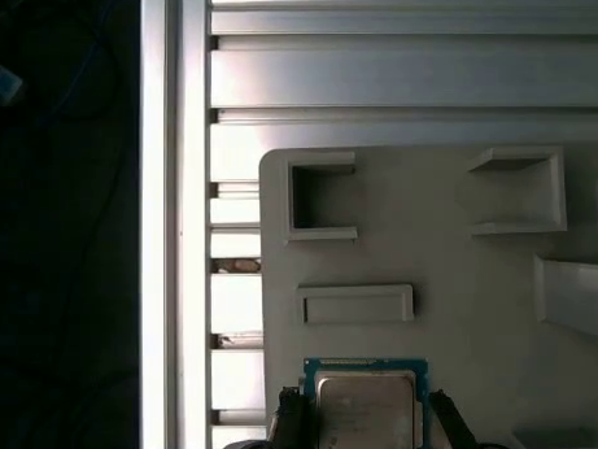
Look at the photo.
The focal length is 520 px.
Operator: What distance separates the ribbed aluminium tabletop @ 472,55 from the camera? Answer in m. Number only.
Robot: 0.270
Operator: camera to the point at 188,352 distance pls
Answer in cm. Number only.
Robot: 27.4
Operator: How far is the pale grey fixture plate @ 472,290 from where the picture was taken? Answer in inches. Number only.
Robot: 10.2
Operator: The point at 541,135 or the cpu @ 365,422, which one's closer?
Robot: cpu @ 365,422
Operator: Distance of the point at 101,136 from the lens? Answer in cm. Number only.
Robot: 114.1
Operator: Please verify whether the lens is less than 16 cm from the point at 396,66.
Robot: no
